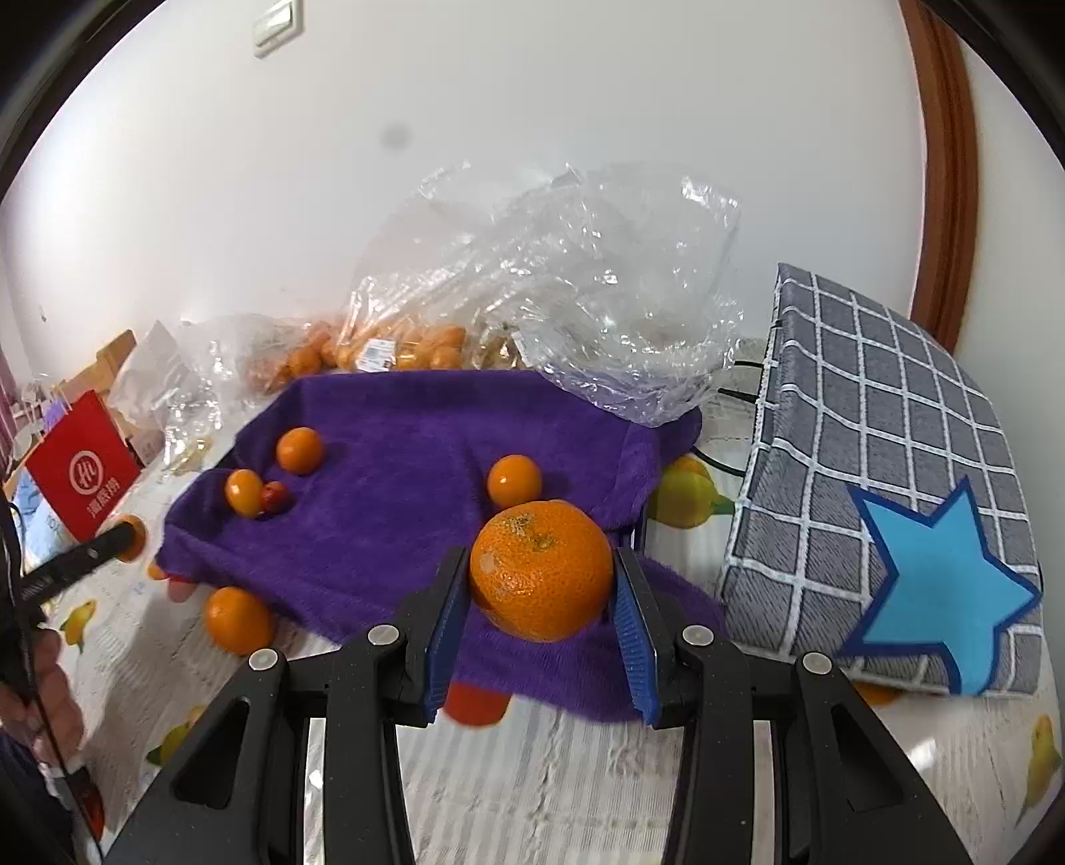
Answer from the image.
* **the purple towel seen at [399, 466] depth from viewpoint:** 28.7 cm
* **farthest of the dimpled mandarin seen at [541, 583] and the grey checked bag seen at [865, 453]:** the grey checked bag
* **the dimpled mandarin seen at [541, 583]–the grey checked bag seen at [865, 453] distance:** 23.8 cm
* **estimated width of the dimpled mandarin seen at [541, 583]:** 3.9 cm
